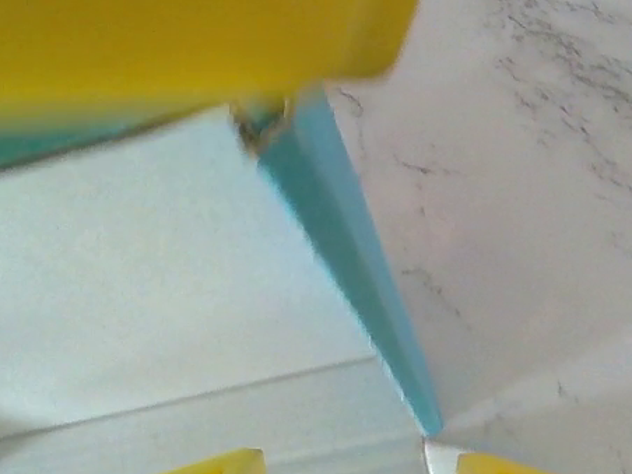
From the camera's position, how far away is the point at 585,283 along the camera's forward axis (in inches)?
6.36

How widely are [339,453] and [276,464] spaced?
20mm

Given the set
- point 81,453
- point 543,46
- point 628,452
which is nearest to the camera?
point 628,452

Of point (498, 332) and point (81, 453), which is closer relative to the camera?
point (498, 332)

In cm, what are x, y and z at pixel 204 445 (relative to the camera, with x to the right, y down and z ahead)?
(-3.5, 6.6, 17.3)

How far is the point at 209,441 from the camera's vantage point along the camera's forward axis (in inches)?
6.80

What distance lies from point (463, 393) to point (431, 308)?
1.12 inches

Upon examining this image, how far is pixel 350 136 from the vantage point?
0.689ft

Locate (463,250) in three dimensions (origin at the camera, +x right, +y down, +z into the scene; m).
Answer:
(0.048, 0.005, 0.177)

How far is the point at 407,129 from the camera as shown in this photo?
0.20 metres

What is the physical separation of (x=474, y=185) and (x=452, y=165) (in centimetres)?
1.1

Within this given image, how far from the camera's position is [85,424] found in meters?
0.19

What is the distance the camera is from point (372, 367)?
6.65 inches

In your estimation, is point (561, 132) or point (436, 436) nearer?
point (436, 436)

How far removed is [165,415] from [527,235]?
13.2cm

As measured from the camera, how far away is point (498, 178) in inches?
7.30

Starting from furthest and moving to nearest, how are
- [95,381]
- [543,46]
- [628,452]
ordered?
[543,46] → [95,381] → [628,452]

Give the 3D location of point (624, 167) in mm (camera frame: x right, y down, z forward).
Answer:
(101, -23, 174)

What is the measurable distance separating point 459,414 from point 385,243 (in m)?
0.06

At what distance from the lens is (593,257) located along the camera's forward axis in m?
0.16

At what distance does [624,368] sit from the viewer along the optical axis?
0.486 ft

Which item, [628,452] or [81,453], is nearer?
[628,452]

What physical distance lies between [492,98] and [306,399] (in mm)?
126
